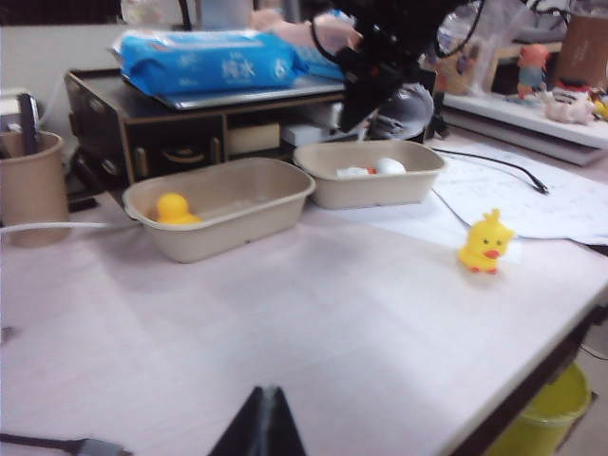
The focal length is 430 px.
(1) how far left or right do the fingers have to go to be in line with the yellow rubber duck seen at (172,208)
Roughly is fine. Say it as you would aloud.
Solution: one hundred twenty-seven millimetres to the left
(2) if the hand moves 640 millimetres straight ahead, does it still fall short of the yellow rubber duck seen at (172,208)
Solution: no
